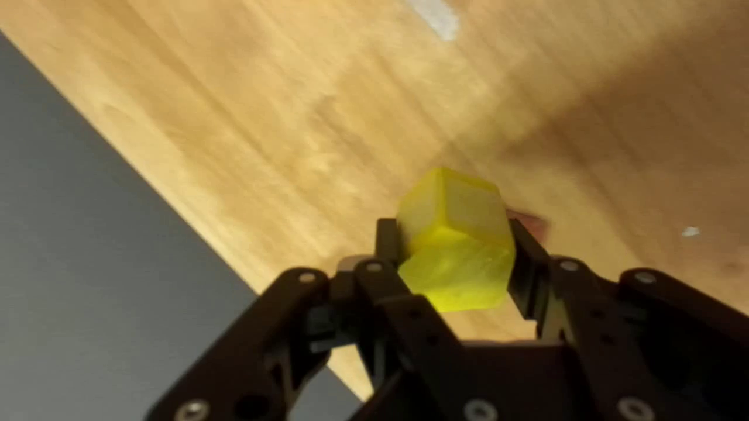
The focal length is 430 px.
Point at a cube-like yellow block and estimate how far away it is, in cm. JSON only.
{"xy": [456, 242], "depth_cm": 14.0}
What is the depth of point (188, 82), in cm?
32.4
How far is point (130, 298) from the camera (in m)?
0.575
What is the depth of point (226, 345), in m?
0.091
